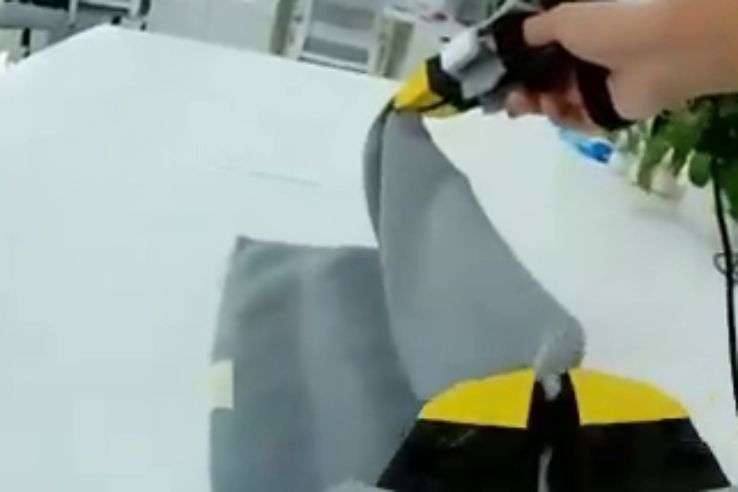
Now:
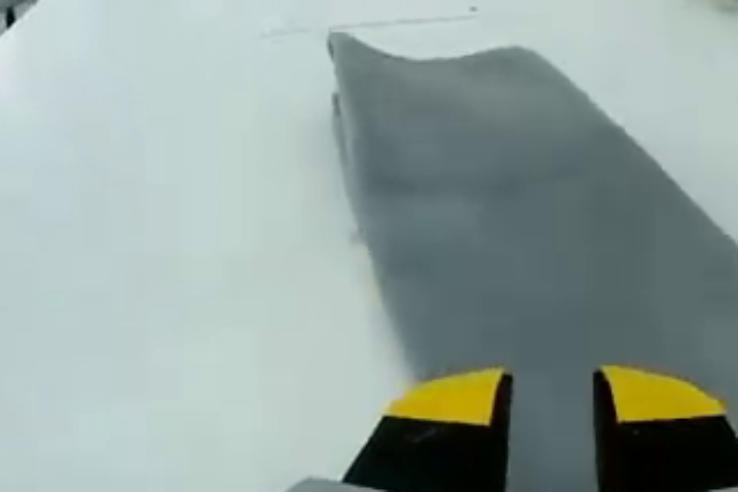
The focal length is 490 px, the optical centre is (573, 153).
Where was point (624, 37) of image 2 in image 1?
[525, 236]
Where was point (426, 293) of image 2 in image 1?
[241, 415]
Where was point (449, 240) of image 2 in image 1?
[275, 383]
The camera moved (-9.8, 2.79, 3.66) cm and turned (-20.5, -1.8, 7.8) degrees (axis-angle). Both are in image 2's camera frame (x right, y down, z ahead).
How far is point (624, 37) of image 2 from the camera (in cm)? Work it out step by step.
Match in image 1: (525, 236)
Lens distortion: small
Corrected for the turn = (525, 236) rotated by (20.5, 1.8, -7.8) degrees = (540, 64)
Parallax in x = 540 - 624 = -84 px
Pixels from centre = 540 - 573 = -33 px
Depth = (focal length * move right - pixels from centre * move ahead) / parallax = (490 * (-9.8) - (-33) * 3.66) / (-84) = (-4802 - (-120.78)) / (-84) = -4681.22 / (-84) = 55.7 cm
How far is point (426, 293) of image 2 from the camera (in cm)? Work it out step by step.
Match in image 1: (241, 415)
Lens distortion: too large to triangulate
Estimated depth ≈ 21.6 cm
